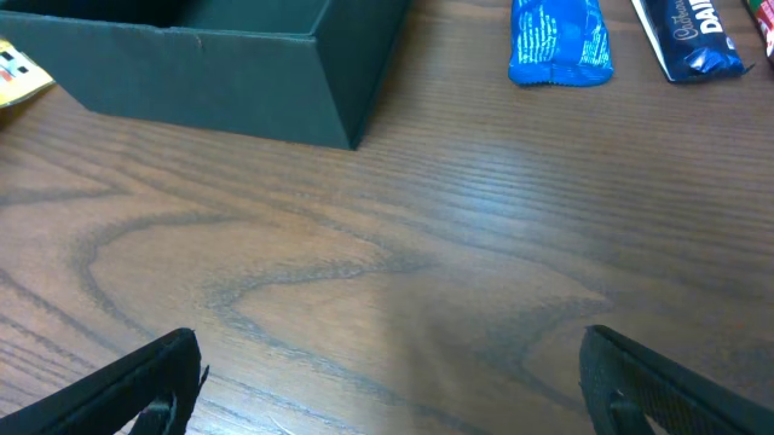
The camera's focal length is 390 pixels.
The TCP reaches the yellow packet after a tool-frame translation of 274mm to the left, 43mm up and 239mm forward.
